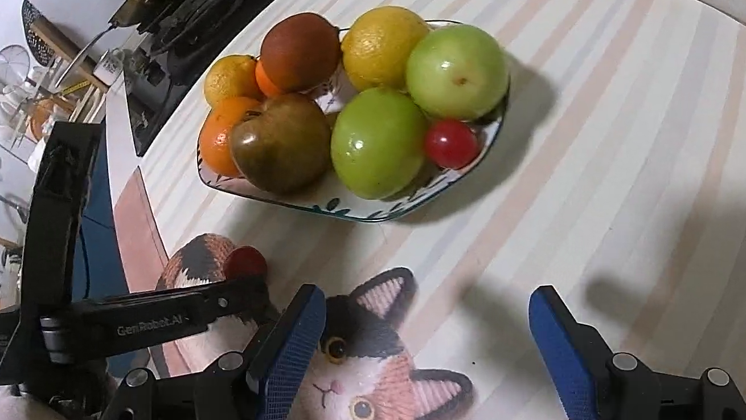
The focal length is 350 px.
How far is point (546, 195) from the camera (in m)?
0.19
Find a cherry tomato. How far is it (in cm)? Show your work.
Pixel: (451, 142)
Endpoints: (425, 140), (480, 149)
Size in the image = √((480 − 425)² + (149 − 140)²) = 56 px
Actual size ≈ 2.8 cm
Distance = focal length × actual size ÷ size in the image = 350 × 2.8 ÷ 56 = 17.5 cm
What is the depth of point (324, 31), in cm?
19.9
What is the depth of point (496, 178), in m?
0.20
